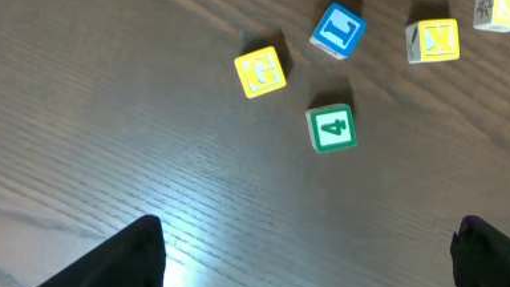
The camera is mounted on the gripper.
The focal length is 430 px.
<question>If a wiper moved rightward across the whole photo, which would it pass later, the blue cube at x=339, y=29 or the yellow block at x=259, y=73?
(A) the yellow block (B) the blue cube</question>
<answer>(B)</answer>
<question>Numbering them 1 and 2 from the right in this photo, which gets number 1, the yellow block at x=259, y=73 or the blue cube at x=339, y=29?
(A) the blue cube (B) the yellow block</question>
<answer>(A)</answer>
